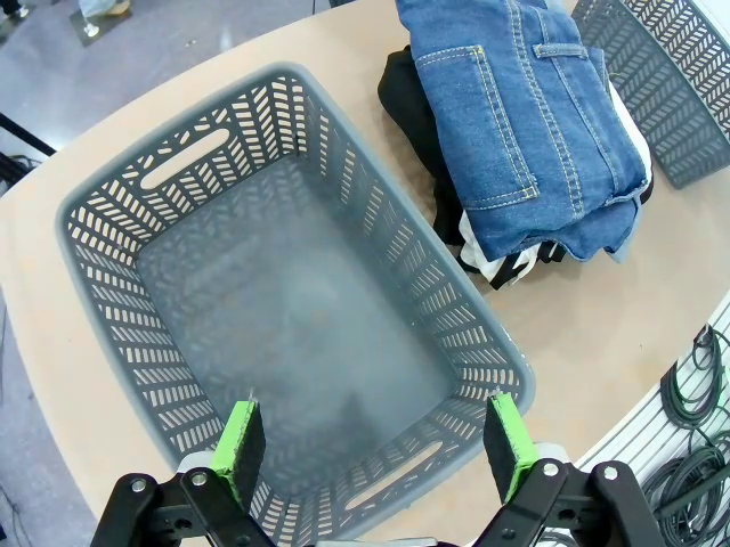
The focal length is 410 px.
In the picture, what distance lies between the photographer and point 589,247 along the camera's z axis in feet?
0.986

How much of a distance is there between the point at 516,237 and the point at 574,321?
15.1 cm

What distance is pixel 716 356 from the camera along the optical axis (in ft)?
1.741

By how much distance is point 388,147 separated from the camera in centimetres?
40.9

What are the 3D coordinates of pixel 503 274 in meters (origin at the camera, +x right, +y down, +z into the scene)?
(0.122, -0.002, 0.345)

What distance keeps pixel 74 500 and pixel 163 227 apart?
137.4cm

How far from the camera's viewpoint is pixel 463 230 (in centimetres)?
34.8

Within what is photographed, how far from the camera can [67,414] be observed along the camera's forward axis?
0.329 m

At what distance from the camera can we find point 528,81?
0.296 meters

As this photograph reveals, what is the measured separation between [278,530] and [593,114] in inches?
16.66

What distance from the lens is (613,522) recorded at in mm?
69

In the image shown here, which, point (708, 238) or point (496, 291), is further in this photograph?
point (708, 238)

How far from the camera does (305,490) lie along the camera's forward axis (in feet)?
1.092

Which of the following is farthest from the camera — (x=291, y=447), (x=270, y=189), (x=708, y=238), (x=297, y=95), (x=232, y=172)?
(x=708, y=238)

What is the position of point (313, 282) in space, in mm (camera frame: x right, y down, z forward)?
(-46, 5, 373)

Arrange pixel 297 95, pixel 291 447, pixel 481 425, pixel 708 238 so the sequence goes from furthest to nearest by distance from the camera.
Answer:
1. pixel 708 238
2. pixel 291 447
3. pixel 297 95
4. pixel 481 425

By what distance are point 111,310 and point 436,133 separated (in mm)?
306

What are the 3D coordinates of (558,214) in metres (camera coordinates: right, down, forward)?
(0.151, -0.048, 0.293)

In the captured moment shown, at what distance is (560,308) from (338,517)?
0.955ft

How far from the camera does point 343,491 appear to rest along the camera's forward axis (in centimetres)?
29.9

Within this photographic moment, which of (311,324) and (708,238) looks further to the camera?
(708,238)

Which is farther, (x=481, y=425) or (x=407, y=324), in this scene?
(x=407, y=324)

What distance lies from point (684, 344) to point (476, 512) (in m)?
0.323
